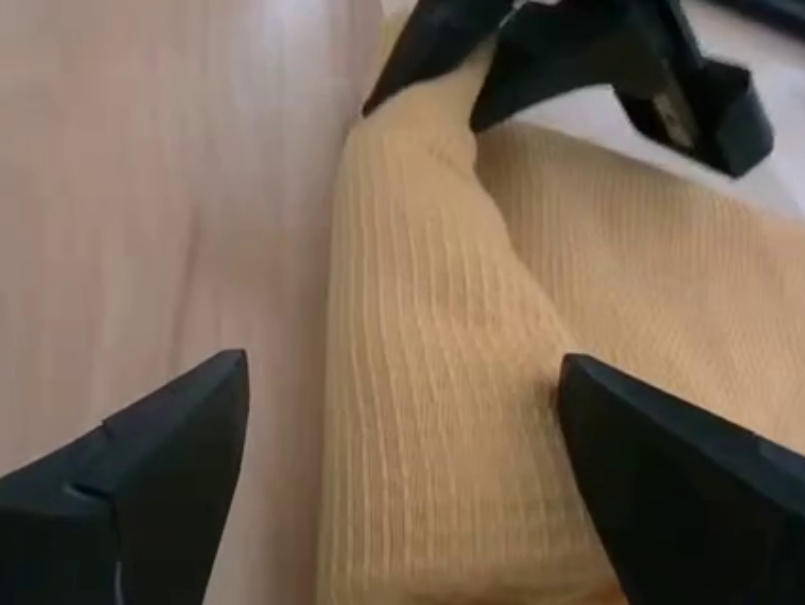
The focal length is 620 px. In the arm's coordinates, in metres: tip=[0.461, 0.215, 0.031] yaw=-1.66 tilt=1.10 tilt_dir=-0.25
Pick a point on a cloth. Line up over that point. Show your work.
Cloth: pixel (450, 305)
Where the gripper would land: (400, 381)
Error right in the image ~ 0.010 m
Error up in the image ~ 0.016 m
Image right, in the arm's axes = (cos(yaw), sin(yaw)) = (cos(-1.66), sin(-1.66)) = (-0.089, -0.996)
Image up, in the arm's axes = (-sin(yaw), cos(yaw)) = (0.996, -0.089)
Move = error right * image right + error up * image up = 0.010 * (-0.089, -0.996) + 0.016 * (0.996, -0.089) = (0.015, -0.011) m
New position = tip + move = (0.461, 0.215) + (0.015, -0.011) = (0.476, 0.204) m
Distance to move = sqrt(0.015**2 + (-0.011)**2) = 0.019 m
Lined up before moving (within 0.02 m)? 0.019 < 0.02, so yes
